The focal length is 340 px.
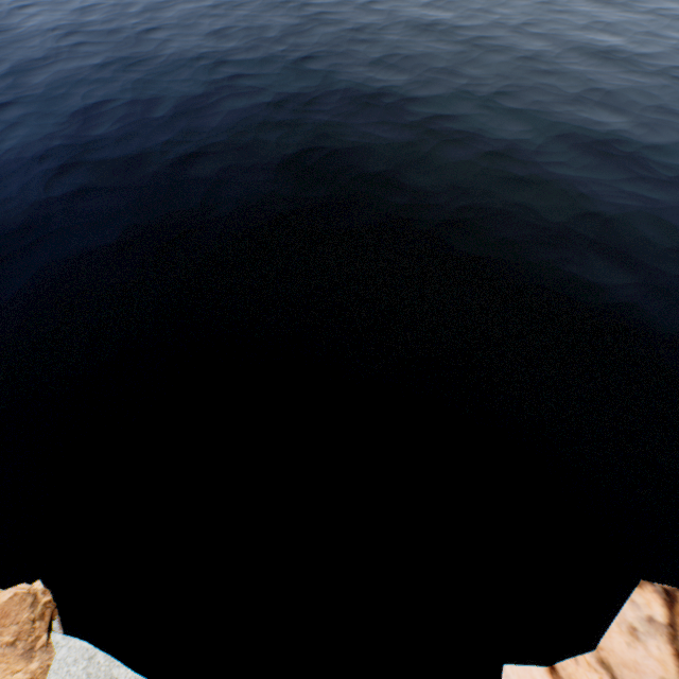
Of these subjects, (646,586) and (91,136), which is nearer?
(646,586)

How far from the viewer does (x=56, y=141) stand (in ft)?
88.6

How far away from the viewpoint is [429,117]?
97.1 feet

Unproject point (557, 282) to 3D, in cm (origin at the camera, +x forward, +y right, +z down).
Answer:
(1959, 1258, -328)

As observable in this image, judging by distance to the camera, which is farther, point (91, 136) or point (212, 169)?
point (91, 136)

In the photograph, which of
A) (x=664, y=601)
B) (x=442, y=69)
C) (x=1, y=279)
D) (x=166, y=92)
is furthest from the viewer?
(x=442, y=69)

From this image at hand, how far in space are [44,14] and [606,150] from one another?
6535cm

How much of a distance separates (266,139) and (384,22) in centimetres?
2923

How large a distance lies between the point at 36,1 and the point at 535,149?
65.5m

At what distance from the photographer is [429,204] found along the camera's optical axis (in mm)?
23328

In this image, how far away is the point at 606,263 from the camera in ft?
67.2

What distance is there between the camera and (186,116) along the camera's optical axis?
29.4m

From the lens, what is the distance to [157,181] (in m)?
24.4

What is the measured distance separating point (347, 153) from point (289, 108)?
8.66 metres

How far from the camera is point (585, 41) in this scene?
3891cm

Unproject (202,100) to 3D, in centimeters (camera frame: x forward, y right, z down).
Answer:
(3095, -1253, -2181)

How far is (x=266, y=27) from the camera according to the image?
4072 cm

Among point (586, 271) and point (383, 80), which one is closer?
point (586, 271)

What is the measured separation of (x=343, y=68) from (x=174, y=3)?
29666 mm

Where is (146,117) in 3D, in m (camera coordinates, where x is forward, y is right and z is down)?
(29.25, -16.59, -19.15)

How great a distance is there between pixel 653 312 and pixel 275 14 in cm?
5319

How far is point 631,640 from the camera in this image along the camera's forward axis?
36.3 feet

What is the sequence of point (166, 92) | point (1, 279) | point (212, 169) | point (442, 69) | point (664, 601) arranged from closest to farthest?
point (664, 601) < point (1, 279) < point (212, 169) < point (166, 92) < point (442, 69)
